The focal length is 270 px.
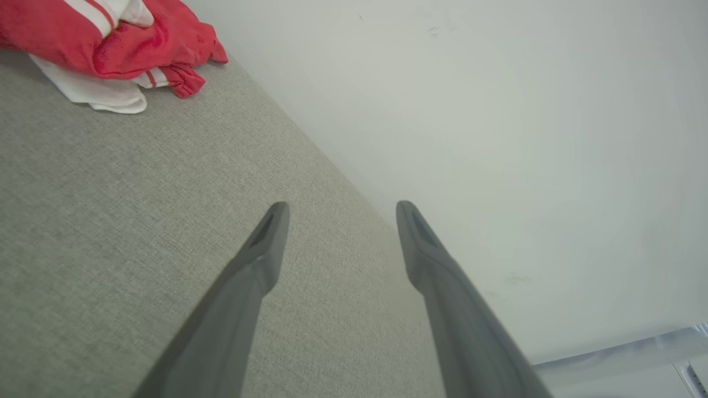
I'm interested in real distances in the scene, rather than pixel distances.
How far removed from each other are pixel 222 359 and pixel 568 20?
0.696 meters

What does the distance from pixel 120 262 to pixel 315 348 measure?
159 millimetres

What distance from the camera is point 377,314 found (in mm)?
323

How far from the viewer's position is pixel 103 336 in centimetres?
13.6

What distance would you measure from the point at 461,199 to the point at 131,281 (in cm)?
68.0

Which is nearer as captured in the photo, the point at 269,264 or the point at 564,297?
the point at 269,264

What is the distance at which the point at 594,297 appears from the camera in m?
0.823

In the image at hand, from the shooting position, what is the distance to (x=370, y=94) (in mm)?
589

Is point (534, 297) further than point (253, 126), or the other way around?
point (534, 297)

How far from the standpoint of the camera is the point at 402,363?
0.313 metres

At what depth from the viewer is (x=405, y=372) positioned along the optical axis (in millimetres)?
308

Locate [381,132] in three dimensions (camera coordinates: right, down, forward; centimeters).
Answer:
(6.6, -13.5, 63.1)

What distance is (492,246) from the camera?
0.766 metres

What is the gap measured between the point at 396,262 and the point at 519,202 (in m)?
0.438

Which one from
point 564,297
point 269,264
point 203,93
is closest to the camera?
point 269,264

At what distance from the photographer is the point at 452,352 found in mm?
58

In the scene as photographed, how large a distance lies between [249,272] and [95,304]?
132 millimetres

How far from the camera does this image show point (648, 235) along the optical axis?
2.263 feet

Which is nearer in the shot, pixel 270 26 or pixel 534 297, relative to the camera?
pixel 270 26

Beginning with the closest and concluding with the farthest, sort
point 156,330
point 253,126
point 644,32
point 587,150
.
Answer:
point 156,330, point 253,126, point 644,32, point 587,150

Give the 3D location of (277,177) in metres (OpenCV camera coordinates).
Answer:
(-0.086, -0.016, 0.310)

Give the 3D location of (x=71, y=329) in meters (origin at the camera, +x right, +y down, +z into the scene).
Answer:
(-0.142, 0.070, 0.128)

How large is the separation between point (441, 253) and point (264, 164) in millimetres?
262
